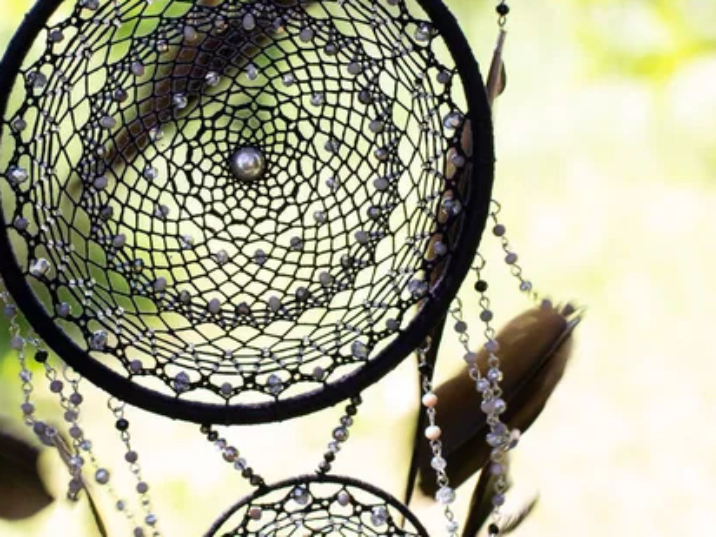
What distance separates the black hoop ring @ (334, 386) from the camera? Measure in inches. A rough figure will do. ~18 inches.
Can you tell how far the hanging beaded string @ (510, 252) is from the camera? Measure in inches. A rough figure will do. ~19 inches.
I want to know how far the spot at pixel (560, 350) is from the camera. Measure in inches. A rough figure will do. ~22 inches.
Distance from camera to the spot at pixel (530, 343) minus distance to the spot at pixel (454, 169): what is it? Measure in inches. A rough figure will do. ~4 inches.
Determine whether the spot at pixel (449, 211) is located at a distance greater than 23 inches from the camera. No.
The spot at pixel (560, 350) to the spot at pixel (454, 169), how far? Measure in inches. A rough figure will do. ~5 inches.
